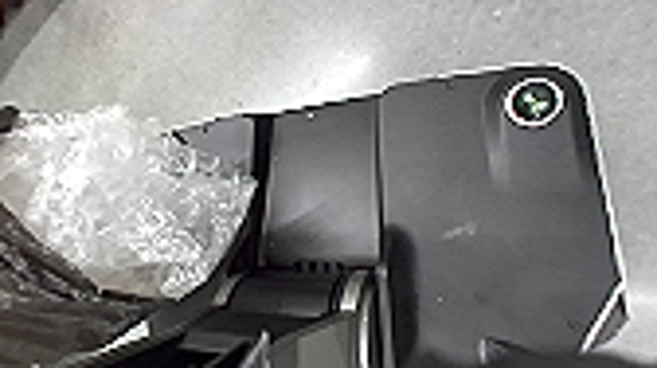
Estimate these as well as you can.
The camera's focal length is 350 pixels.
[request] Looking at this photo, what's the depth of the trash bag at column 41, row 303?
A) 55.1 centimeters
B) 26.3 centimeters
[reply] B
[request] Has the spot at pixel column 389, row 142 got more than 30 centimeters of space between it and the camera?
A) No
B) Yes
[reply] B
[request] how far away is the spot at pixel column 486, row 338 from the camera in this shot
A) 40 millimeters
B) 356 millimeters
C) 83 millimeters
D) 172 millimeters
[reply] B
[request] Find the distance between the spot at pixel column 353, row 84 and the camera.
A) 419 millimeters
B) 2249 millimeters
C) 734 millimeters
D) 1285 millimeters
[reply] C
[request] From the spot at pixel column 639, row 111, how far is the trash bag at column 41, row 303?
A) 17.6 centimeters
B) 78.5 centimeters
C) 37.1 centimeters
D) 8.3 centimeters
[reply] B
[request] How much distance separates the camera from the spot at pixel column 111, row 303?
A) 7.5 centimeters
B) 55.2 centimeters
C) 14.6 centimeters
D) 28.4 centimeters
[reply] D
